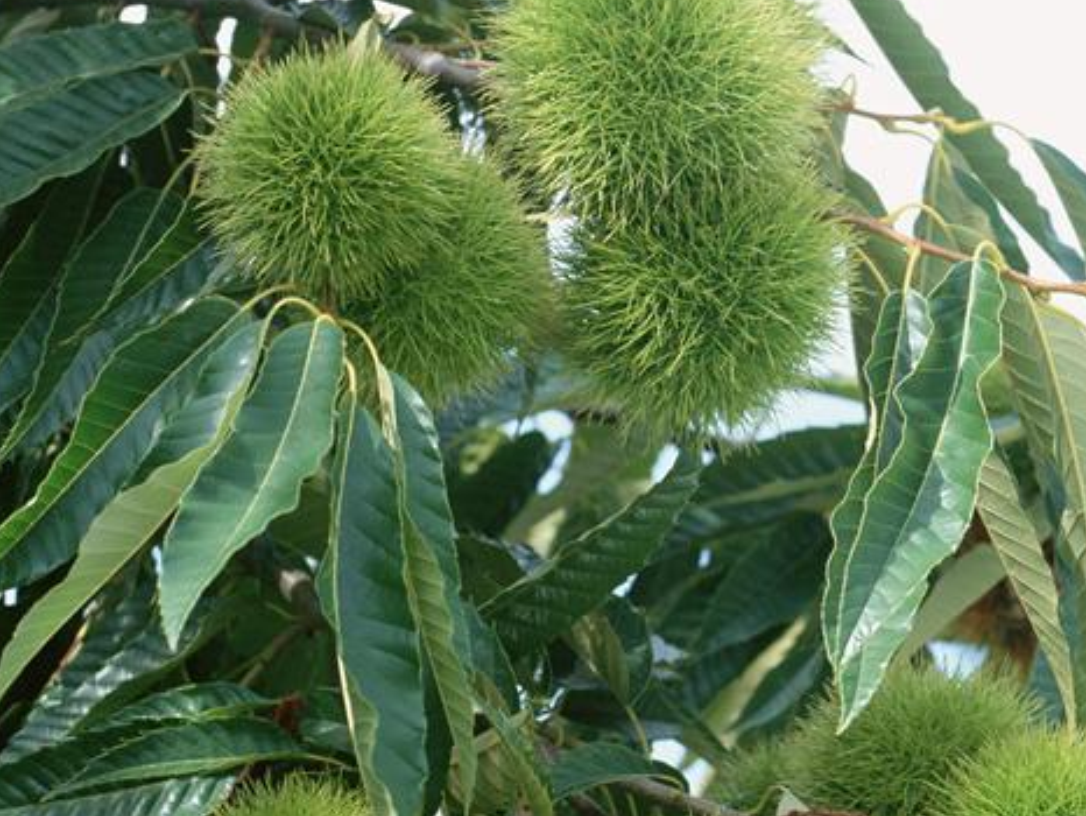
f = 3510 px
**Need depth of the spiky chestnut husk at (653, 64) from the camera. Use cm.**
79.9

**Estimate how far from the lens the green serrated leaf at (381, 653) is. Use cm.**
72.4

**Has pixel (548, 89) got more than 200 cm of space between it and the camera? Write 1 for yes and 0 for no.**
0

